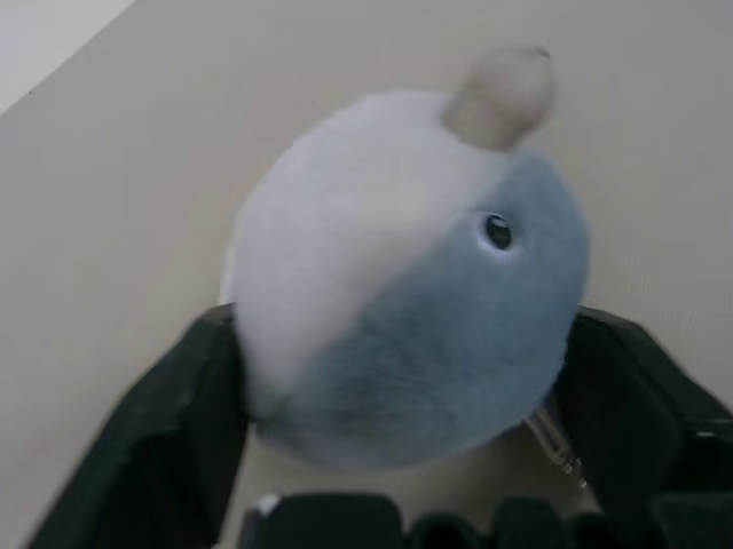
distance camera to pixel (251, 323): 3.0 in
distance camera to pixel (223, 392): 2.9 in
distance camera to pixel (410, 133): 3.0 in
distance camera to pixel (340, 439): 3.0 in
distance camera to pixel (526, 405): 3.2 in
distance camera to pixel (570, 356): 3.5 in
